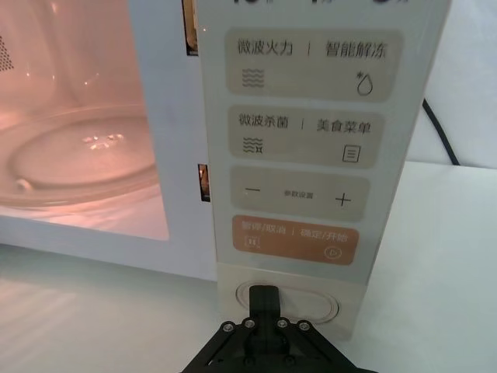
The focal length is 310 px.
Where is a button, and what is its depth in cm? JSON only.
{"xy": [318, 304], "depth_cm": 16.6}
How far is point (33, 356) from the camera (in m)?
0.19
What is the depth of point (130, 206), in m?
0.24
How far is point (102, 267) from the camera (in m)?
0.25
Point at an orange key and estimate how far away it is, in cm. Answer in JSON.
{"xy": [295, 240], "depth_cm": 14.6}
